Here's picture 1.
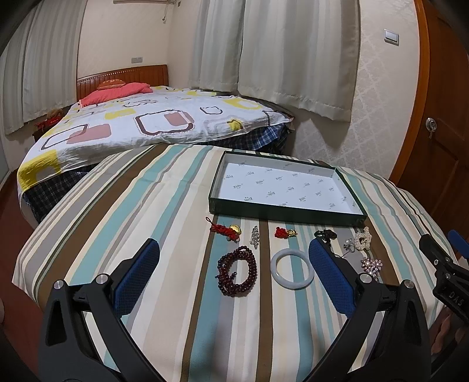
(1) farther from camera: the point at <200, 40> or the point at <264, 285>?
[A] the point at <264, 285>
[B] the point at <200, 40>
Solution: B
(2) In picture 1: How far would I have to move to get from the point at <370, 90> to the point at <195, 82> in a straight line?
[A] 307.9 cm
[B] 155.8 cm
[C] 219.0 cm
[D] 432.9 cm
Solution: B
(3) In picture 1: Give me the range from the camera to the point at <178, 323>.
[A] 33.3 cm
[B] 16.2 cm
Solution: B
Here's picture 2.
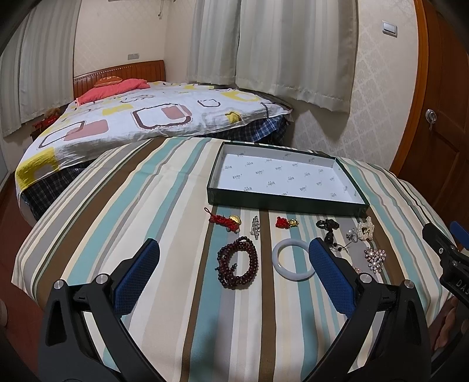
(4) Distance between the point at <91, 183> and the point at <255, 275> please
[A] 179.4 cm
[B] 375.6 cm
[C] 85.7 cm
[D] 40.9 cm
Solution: D
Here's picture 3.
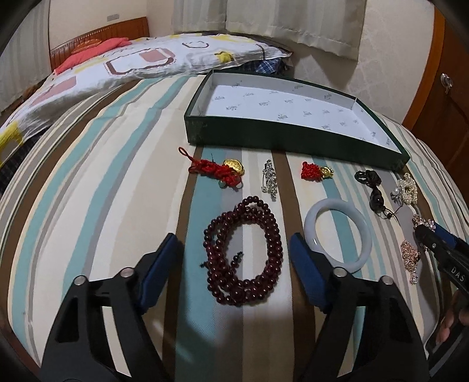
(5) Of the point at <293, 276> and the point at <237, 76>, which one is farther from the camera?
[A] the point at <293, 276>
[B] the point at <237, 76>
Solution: B
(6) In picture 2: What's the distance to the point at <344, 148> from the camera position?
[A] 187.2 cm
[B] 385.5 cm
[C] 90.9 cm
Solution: C
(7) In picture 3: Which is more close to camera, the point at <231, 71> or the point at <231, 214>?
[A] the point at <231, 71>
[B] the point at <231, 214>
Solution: B
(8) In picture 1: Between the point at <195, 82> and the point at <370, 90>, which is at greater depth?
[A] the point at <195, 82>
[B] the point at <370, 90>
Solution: A
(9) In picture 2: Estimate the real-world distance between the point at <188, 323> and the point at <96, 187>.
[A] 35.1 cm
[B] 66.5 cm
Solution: A
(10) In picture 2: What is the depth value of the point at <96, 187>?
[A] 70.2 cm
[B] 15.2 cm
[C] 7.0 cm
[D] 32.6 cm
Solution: D
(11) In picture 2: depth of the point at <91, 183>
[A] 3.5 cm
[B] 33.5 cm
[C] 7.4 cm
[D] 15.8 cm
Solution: B
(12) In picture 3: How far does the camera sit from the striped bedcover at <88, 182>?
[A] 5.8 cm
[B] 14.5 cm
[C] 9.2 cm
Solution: B
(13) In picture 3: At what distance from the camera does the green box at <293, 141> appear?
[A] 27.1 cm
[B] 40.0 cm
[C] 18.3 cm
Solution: C
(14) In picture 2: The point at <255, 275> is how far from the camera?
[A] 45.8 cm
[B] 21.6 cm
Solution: B
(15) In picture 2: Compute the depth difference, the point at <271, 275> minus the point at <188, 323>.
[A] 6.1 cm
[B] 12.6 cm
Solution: A
